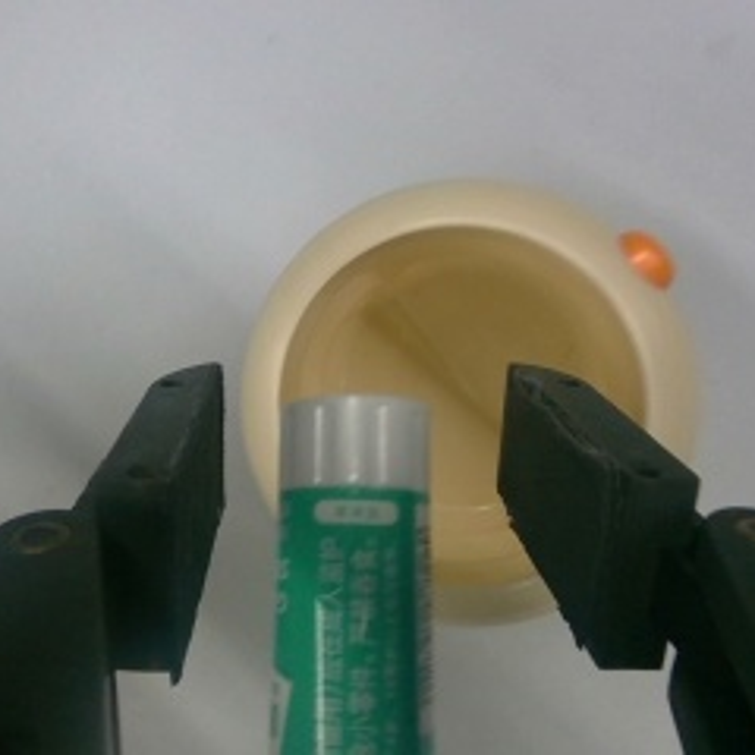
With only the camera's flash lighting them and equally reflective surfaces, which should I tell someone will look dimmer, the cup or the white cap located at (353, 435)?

the cup

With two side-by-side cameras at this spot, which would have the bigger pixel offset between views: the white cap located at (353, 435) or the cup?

the white cap

